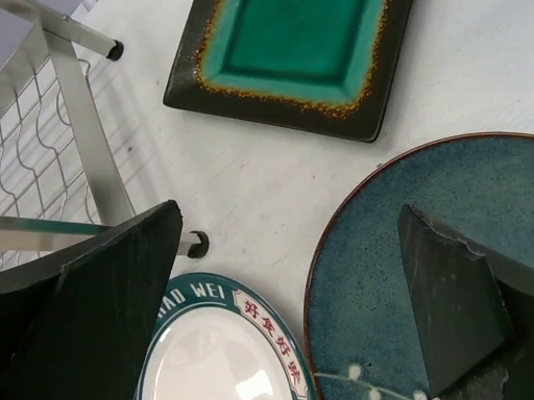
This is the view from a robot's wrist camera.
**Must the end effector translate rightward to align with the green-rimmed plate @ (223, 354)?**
No

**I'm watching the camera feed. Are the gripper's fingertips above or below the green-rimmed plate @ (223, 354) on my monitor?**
Above

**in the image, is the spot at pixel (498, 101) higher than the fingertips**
Yes

